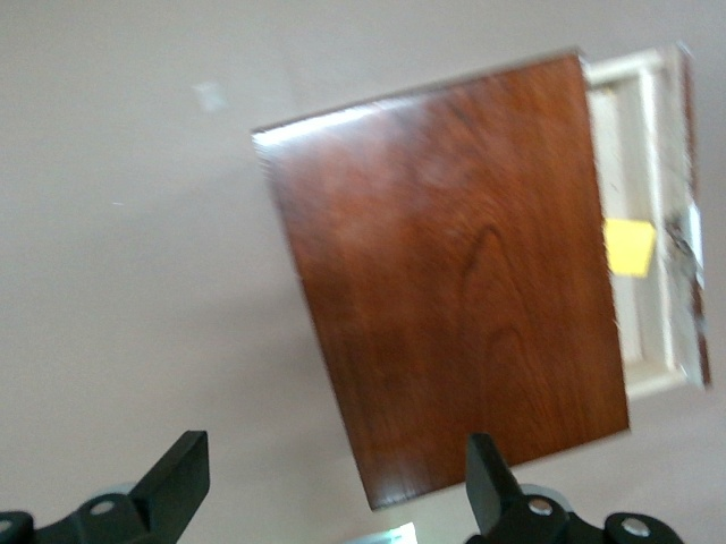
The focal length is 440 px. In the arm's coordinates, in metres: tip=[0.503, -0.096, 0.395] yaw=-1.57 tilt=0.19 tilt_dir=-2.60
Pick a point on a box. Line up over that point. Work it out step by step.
Box: pixel (454, 272)
Where the gripper would land: (329, 297)
Error right in the picture ~ 0.101 m
Error up in the picture ~ 0.015 m
Picture right, in the arm's axes = (cos(yaw), sin(yaw)) = (cos(-1.57), sin(-1.57)) = (0.001, -1.000)
Picture up, in the arm's axes = (-sin(yaw), cos(yaw)) = (1.000, 0.001)
Move = error right * picture right + error up * picture up = 0.101 * (0.001, -1.000) + 0.015 * (1.000, 0.001) = (0.015, -0.101) m
New position = tip + move = (0.503, -0.096) + (0.015, -0.101) = (0.518, -0.197) m
Length of the move = sqrt(0.015**2 + (-0.101)**2) = 0.102 m
Already lined up (within 0.02 m)? 0.102 >= 0.02, so no
